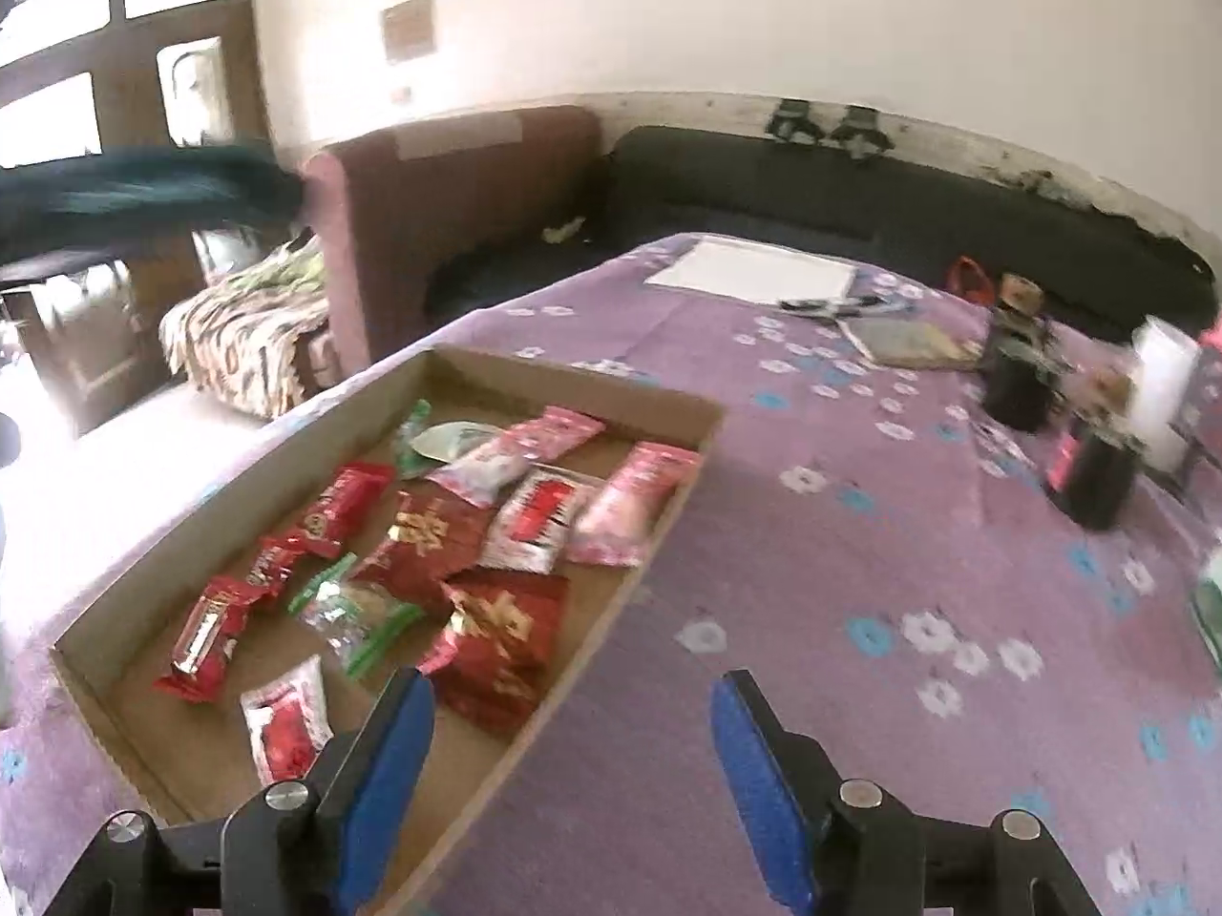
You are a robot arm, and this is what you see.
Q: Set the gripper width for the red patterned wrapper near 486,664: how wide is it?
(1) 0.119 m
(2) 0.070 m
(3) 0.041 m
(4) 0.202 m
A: 3
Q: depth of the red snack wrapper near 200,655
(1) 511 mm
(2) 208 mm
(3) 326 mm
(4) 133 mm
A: 2
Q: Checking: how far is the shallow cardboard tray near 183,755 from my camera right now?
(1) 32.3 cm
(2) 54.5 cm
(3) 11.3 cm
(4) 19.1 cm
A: 4
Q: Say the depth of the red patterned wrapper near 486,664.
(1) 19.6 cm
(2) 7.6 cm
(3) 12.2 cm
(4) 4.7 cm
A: 1
